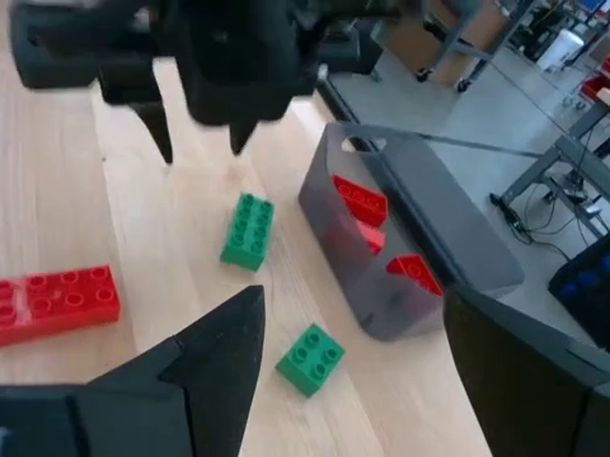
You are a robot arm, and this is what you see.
Who's farther from the camera here, point 342,211 or point 271,99?
1. point 342,211
2. point 271,99
1.

How far does the camera sit from point 111,47?
1. 7.9in
2. 15.9in
1.

What's the depth of point 478,180 in this frame?
1. 54.7in
2. 14.8in
3. 105.0in
4. 28.4in
3.

